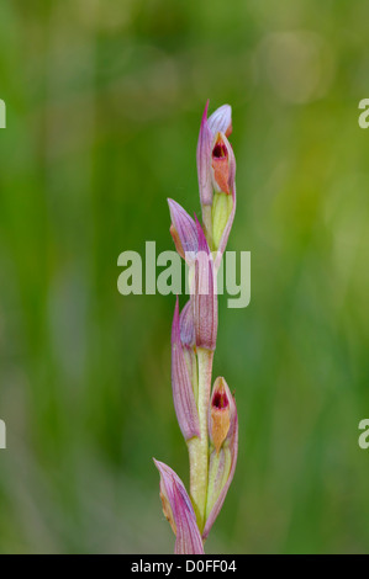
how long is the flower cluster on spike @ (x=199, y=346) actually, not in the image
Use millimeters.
97 mm.
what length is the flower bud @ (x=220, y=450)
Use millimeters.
35 mm.
